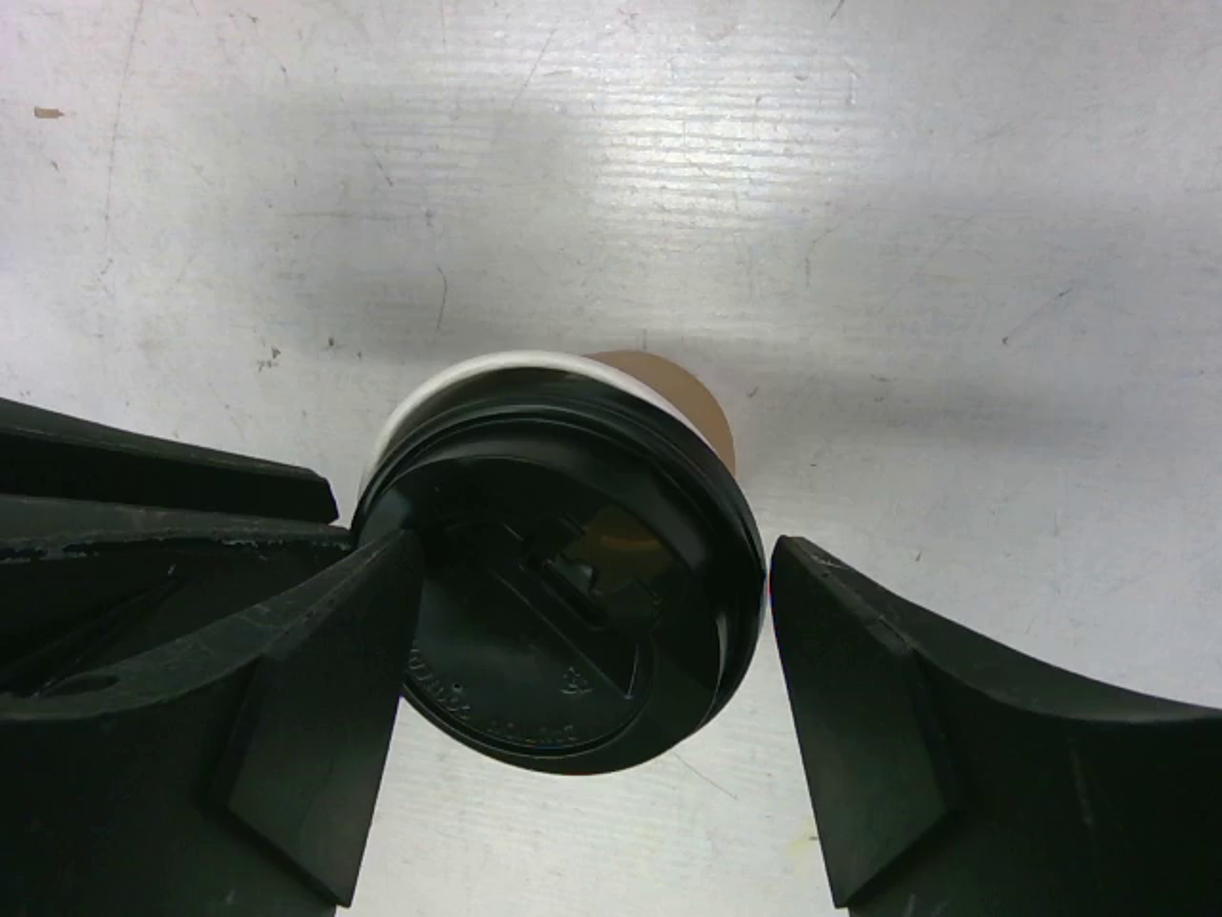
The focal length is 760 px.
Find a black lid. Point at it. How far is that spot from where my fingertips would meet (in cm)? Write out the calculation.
Where the fingertips would meet: pixel (592, 550), depth ≈ 14.9 cm
Black lid: pixel (587, 631), depth ≈ 14.0 cm
Forward = object depth − fingertip depth = 14.0 − 14.9 = -0.9 cm
Right of the fingertips ≈ -0.1 cm
Down from the fingertips ≈ 1.4 cm
Distance = √(forward² + right² + down²) = √((-0.9)² + (-0.1)² + 1.4²) = 1.7 cm
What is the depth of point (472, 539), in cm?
14.1
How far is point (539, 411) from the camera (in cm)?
13.8
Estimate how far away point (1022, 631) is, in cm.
23.1
